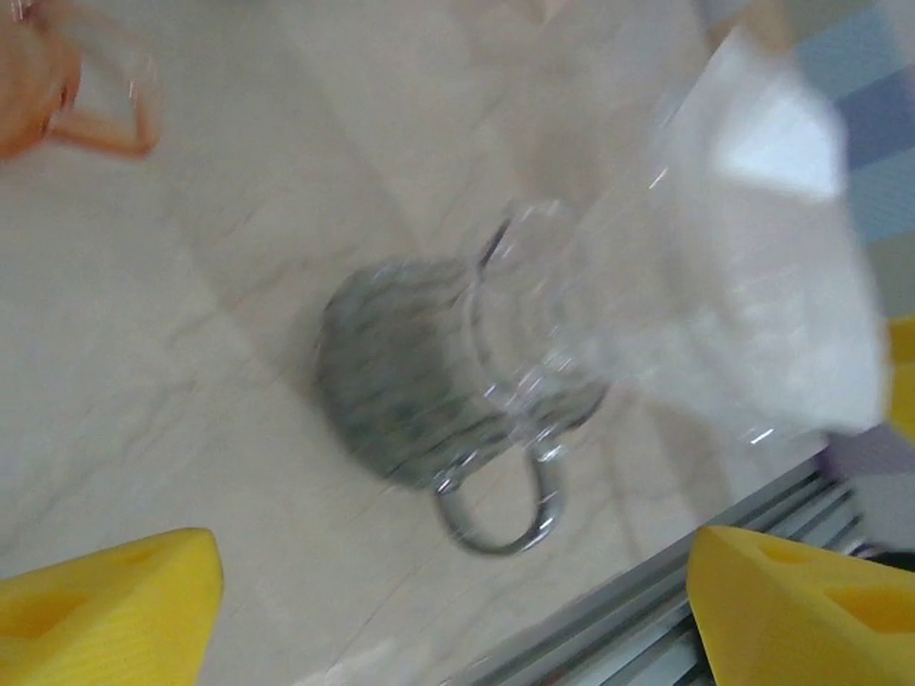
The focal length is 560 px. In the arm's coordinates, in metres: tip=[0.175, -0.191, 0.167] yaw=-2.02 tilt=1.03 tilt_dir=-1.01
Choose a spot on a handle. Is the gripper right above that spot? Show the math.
Handle: at (77, 125)
Spot straight below the gripper: (175, 555)
Offset right in the image ~ -0.061 m
Offset up in the image ~ 0.135 m
Image right, in the arm's axes = (cos(yaw), sin(yaw)) = (cos(-2.02), sin(-2.02)) = (-0.434, -0.901)
Image up, in the arm's axes = (-sin(yaw), cos(yaw)) = (0.901, -0.434)
Move = offset right * image right + offset up * image up = -0.061 * (-0.434, -0.901) + 0.135 * (0.901, -0.434) = (0.148, -0.004) m
Goal = tip + move = (0.175, -0.191) + (0.148, -0.004) = (0.323, -0.195) m
Distance to move = sqrt(0.148**2 + (-0.004)**2) = 0.148 m
Lined up (within 0.02 m)? 0.148 >= 0.02, so no
